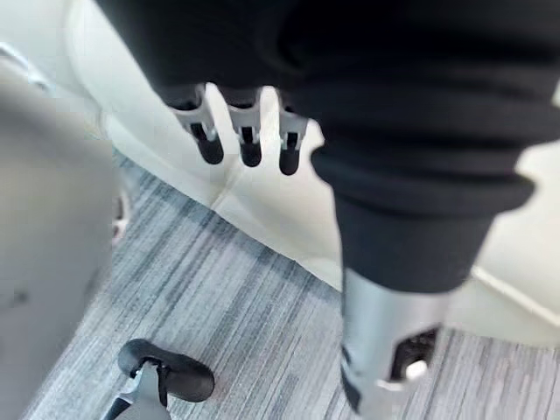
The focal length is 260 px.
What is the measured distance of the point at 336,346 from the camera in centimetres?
62.5

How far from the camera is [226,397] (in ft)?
1.754

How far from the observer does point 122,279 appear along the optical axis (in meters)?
0.509

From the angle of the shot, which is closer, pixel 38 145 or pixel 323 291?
pixel 38 145

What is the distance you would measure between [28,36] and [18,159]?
0.205 m

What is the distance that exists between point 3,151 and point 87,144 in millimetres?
44

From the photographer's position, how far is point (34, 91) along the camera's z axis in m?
0.129

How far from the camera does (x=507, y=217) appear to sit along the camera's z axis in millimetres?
238

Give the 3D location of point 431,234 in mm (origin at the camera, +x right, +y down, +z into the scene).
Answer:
(43, 5, 77)

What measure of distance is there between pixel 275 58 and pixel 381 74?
2.8cm

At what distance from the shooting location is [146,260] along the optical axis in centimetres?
52.5

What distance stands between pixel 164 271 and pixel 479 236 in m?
0.554

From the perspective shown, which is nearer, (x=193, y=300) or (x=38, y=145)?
(x=38, y=145)

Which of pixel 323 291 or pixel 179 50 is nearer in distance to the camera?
pixel 179 50

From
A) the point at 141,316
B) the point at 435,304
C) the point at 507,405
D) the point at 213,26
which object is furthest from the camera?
the point at 507,405

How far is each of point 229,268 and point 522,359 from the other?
0.958 meters

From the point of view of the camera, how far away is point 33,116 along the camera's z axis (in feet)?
0.380

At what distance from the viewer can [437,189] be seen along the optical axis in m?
0.068

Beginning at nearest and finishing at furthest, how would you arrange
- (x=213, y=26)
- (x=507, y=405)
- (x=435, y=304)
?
(x=213, y=26), (x=435, y=304), (x=507, y=405)

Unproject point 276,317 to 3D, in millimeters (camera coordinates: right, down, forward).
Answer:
(-23, 222, 589)

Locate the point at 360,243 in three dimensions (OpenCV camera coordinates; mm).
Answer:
(25, 9, 90)

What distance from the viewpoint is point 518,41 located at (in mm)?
53

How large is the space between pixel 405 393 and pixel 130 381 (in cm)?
54.7
